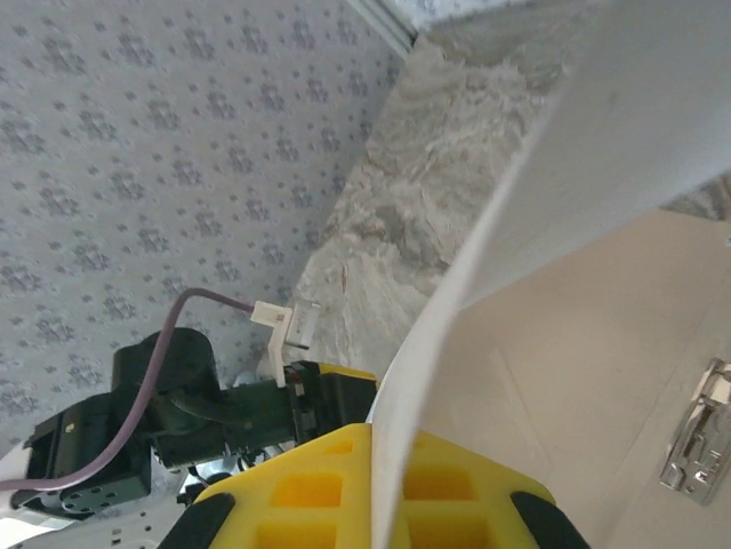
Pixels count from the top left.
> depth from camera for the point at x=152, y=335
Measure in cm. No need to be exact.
About 33 cm
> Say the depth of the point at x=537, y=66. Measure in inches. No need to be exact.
About 22 in
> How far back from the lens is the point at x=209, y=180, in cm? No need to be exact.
About 71 cm
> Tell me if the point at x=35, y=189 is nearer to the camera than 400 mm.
No
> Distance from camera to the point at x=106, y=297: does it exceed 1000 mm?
No
